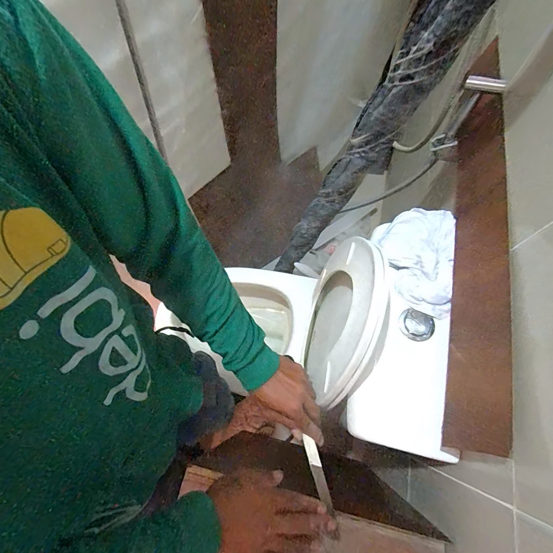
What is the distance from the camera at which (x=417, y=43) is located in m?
0.372

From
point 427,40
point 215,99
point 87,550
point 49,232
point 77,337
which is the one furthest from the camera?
point 215,99

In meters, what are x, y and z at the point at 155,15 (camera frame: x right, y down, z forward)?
(-0.168, -0.363, 0.426)

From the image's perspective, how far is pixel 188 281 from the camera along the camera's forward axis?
36.6 centimetres

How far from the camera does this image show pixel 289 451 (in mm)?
475

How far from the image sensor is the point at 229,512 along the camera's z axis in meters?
0.391

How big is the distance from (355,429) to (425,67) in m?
0.505

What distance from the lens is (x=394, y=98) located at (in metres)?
0.439

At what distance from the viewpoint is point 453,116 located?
1.912ft

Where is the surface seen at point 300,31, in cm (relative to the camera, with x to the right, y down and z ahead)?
(6.6, -67.4, 84.6)

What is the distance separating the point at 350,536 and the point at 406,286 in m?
0.381

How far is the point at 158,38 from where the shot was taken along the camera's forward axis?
447 millimetres

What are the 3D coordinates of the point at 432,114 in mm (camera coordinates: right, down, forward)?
(388, -401, 762)

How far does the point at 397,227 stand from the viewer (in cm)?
54.1

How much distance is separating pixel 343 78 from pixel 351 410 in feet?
2.824

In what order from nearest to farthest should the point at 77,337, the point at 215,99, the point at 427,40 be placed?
the point at 77,337 → the point at 427,40 → the point at 215,99

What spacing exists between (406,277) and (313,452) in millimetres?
317

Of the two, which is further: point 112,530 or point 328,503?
point 328,503

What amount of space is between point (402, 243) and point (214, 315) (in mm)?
342

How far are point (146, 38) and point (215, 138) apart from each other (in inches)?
11.85

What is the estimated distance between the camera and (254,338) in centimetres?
45.8

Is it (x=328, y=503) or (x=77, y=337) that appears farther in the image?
(x=328, y=503)

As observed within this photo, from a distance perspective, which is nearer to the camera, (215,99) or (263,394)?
(263,394)
